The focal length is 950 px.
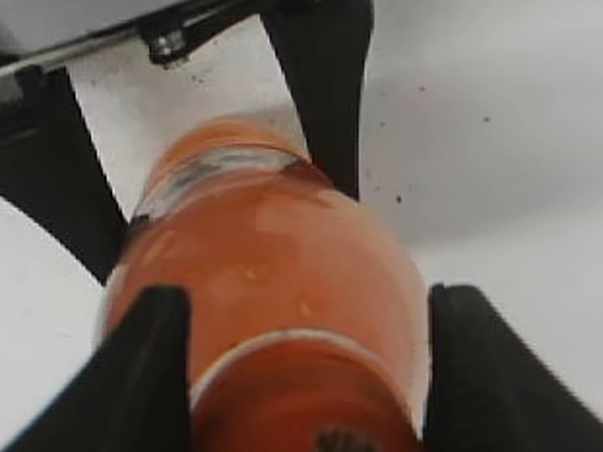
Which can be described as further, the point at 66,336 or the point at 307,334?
the point at 66,336

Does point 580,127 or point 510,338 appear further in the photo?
point 580,127

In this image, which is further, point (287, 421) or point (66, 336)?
point (66, 336)

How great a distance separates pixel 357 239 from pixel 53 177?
0.312 feet

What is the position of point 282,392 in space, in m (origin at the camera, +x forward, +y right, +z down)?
(0.107, -0.002, 0.018)

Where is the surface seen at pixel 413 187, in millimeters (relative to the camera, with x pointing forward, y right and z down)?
(352, 42, -14)

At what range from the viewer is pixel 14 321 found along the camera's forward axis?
341mm

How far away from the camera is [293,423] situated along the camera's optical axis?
10.5 cm

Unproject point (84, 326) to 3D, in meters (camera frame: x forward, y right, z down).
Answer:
(0.344, -0.077, 0.036)

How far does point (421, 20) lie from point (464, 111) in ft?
0.122

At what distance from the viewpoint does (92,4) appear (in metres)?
0.139

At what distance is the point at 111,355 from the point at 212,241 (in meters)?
0.053

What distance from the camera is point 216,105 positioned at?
33.9 cm

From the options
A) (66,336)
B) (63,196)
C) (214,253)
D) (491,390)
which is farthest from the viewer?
(66,336)

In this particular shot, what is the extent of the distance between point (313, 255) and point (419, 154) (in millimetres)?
208

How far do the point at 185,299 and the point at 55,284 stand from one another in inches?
9.35

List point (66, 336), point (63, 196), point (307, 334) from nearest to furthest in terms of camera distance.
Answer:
point (307, 334)
point (63, 196)
point (66, 336)

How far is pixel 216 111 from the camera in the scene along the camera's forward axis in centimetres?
33.9

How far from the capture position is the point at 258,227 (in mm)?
154

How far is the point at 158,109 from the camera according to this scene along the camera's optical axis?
337 mm

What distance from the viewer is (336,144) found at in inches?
9.44

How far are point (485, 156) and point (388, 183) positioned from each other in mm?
38

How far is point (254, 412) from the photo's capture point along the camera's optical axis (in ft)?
0.349
